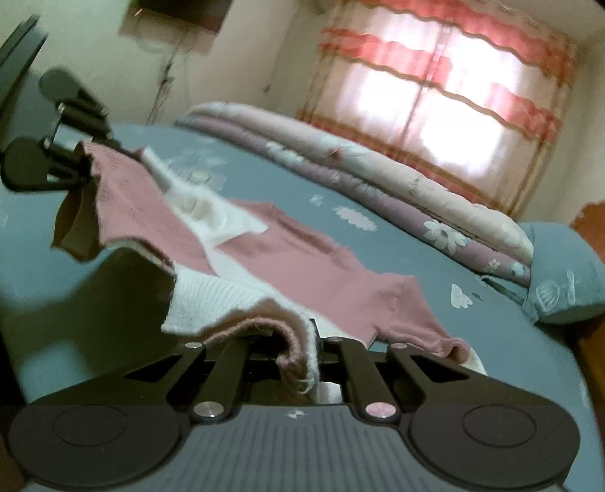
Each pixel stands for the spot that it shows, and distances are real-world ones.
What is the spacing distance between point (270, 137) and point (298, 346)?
1.26m

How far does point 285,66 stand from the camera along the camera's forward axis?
2519 mm

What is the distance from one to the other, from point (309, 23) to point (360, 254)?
2893 mm

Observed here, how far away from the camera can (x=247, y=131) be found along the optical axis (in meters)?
1.27

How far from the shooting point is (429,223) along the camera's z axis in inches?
37.69

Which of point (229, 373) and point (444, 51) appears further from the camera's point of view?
point (444, 51)

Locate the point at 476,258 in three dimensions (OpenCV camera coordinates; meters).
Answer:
(0.603, 0.038, 0.883)

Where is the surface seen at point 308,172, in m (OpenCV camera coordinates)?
(0.026, -0.297, 1.148)

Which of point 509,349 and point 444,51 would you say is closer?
point 509,349

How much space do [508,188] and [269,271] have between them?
2.34m

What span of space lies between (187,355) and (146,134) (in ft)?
3.95

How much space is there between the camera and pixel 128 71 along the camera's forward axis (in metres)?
1.35

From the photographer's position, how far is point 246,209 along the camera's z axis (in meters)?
0.62

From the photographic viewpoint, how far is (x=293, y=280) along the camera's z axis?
46.0cm

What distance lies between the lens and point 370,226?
875 millimetres

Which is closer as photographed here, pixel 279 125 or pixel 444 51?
pixel 279 125

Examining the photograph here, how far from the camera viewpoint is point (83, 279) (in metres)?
0.29

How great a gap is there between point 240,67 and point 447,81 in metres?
1.76

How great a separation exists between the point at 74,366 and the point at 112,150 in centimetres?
21.1

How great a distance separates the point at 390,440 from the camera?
0.05 m

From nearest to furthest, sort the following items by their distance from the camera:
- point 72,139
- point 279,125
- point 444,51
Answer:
point 72,139, point 279,125, point 444,51

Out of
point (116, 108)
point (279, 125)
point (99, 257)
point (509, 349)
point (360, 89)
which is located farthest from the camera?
point (360, 89)

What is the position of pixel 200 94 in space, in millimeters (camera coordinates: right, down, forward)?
(-772, -1172, 1934)
